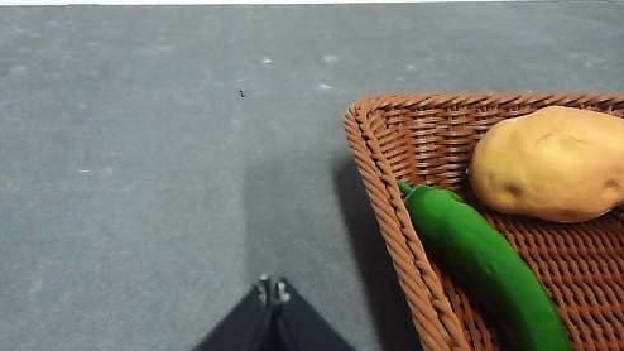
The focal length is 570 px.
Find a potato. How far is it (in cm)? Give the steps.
Position in the image: (562, 164)
Endpoints: (553, 220), (568, 108)
Size in pixels = sqrt((568 - 553)^2 + (220 - 108)^2) = 113 px
Physical size ≈ 6.3 cm
Distance from the camera = focal length * physical size / size in pixels = 570 * 6.3 / 113 = 31.8 cm
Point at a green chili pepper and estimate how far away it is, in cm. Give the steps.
Position in the image: (461, 240)
Endpoints: (475, 299), (527, 265)
Size in pixels = sqrt((527 - 475)^2 + (299 - 265)^2) = 62 px
Physical size ≈ 2.8 cm
Distance from the camera = focal length * physical size / size in pixels = 570 * 2.8 / 62 = 25.7 cm
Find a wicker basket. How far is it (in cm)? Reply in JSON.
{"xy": [601, 268], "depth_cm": 29.9}
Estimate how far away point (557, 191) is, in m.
0.301
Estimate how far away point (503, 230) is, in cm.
32.3
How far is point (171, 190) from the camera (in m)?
0.378
